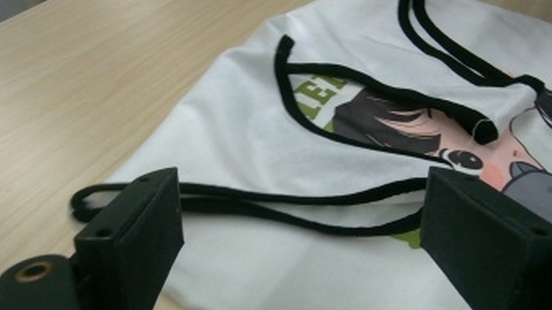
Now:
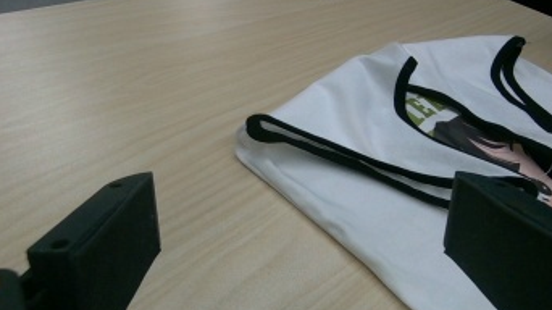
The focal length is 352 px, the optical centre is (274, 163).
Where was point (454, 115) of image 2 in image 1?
[357, 90]
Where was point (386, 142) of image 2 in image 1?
[273, 158]
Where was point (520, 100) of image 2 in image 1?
[436, 45]
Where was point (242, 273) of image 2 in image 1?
out of view
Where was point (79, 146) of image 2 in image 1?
out of view
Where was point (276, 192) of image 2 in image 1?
hidden
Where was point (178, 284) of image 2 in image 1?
out of view
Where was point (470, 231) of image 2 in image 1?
on the gripper
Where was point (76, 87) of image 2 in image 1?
out of view
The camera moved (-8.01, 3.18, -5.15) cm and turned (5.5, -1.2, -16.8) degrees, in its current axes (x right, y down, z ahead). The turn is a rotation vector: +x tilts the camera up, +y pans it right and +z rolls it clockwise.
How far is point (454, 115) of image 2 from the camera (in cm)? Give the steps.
Same point in image 1: (357, 90)
Lens distortion: small
Corrected for the turn = (357, 90) rotated by (-5.5, 1.2, 16.8) degrees = (376, 152)
Parallax in x = 376 - 454 = -78 px
Pixels from centre = 376 - 274 = 102 px
Depth = (focal length * move right - pixels from centre * move ahead) / parallax = (352 * (-8.01) - 102 * (-5.15)) / (-78) = (-2819.52 - (-525.3)) / (-78) = -2294.22 / (-78) = 29.4 cm
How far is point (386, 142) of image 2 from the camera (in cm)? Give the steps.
Same point in image 1: (273, 158)
Lens distortion: small
Corrected for the turn = (273, 158) rotated by (-5.5, 1.2, 16.8) degrees = (277, 192)
Parallax in x = 277 - 386 = -109 px
Pixels from centre = 277 - 274 = 3 px
Depth = (focal length * move right - pixels from centre * move ahead) / parallax = (352 * (-8.01) - 3 * (-5.15)) / (-109) = (-2819.52 - (-15.45)) / (-109) = -2804.07 / (-109) = 25.7 cm
